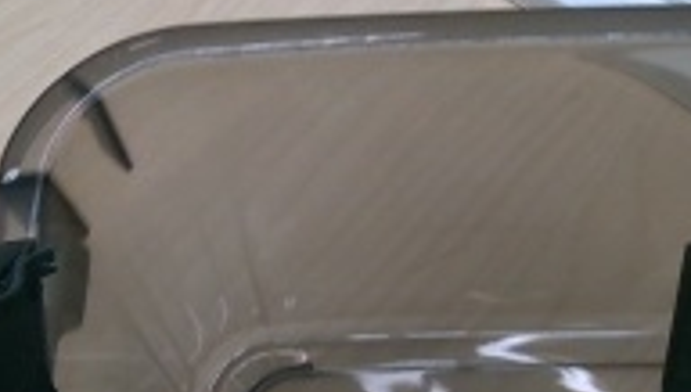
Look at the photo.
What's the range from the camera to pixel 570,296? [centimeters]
24.2
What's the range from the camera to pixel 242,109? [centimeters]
16.6
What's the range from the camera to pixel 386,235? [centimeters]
21.1
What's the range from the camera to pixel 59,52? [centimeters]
31.7
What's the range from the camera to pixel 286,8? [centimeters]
33.2
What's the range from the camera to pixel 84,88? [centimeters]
14.8
